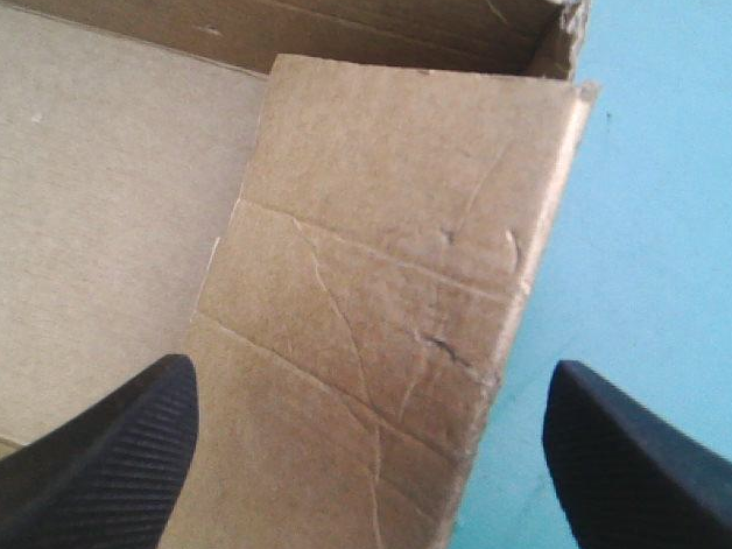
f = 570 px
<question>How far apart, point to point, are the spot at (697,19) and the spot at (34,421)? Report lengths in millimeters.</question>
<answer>312</answer>
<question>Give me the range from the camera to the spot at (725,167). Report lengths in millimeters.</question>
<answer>215</answer>
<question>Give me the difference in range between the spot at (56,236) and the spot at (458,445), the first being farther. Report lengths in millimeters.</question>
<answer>123</answer>
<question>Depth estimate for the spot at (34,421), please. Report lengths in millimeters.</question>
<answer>254</answer>
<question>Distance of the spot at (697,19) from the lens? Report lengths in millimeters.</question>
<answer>211</answer>
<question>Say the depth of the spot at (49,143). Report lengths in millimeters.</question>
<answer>243</answer>
